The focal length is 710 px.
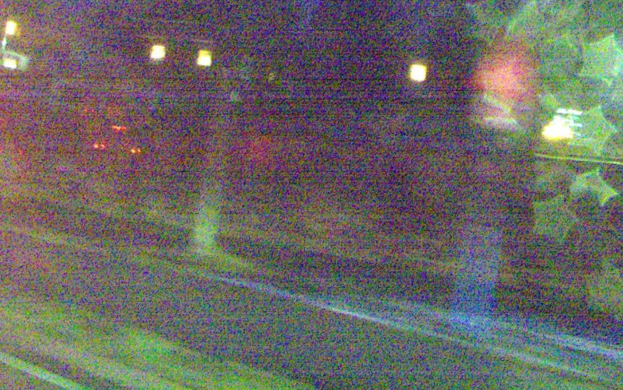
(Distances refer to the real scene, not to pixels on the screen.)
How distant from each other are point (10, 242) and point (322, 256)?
26.8 feet

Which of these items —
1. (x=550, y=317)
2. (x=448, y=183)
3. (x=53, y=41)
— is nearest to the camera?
(x=550, y=317)

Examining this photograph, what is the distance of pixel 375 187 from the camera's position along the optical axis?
16750mm

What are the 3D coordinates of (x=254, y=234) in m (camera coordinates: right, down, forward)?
(-1.37, 0.93, 17.60)

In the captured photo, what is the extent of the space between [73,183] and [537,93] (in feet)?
48.9

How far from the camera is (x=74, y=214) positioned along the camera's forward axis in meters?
17.5

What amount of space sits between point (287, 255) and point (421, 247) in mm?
3111

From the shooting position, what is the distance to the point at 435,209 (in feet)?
53.2

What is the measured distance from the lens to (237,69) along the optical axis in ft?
35.3

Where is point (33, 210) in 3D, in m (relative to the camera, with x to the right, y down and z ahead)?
(-6.43, 0.34, 16.88)

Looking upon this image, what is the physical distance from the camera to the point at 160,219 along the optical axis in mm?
18558

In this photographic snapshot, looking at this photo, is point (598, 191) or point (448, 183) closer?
point (598, 191)

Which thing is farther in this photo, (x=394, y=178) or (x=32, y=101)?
(x=32, y=101)

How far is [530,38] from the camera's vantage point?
7.34 m

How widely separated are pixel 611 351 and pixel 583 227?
662 centimetres

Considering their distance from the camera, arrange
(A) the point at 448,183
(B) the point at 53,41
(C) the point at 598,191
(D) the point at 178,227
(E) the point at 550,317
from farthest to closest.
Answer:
(B) the point at 53,41
(D) the point at 178,227
(A) the point at 448,183
(C) the point at 598,191
(E) the point at 550,317

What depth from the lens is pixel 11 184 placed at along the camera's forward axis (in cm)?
2008

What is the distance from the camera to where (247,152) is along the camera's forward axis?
17913mm

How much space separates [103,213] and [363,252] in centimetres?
706

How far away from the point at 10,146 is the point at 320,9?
1273 centimetres

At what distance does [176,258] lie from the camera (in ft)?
35.0

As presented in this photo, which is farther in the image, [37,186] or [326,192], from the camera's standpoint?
[37,186]

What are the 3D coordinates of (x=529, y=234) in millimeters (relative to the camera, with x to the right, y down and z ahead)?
(4760, 832, 15434)
